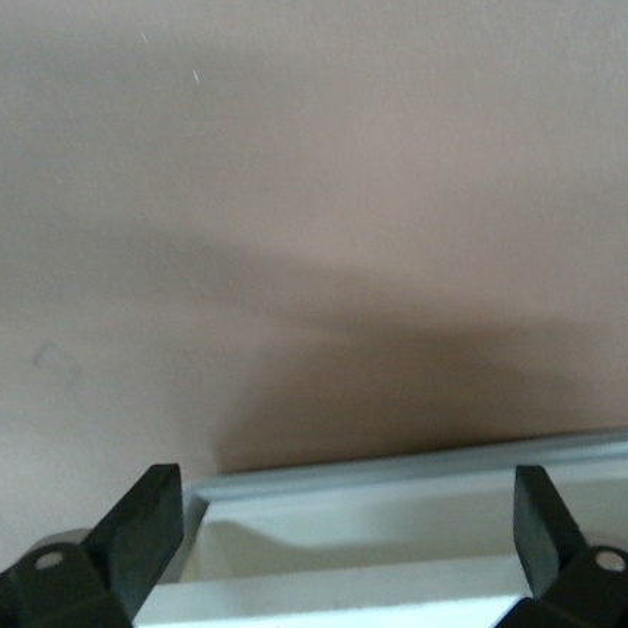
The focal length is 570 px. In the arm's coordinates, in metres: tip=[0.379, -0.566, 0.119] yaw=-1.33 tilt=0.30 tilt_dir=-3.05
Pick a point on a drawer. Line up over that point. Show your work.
Drawer: pixel (452, 513)
Going straight down, the gripper lands at: (373, 312)
Error right in the image ≈ 0.041 m
Error up in the image ≈ -0.107 m
Image right, in the arm's axes = (cos(yaw), sin(yaw)) = (cos(-1.33), sin(-1.33)) = (0.238, -0.971)
Image up, in the arm's axes = (-sin(yaw), cos(yaw)) = (0.971, 0.238)
Move = error right × image right + error up × image up = 0.041 × (0.238, -0.971) + (-0.107) × (0.971, 0.238) = (-0.094, -0.065) m
New position = tip + move = (0.379, -0.566) + (-0.094, -0.065) = (0.285, -0.631) m
Distance to move = √((-0.094)² + (-0.065)²) = 0.114 m
Lined up before the move (within 0.02 m)? 0.114 ≥ 0.02, so no
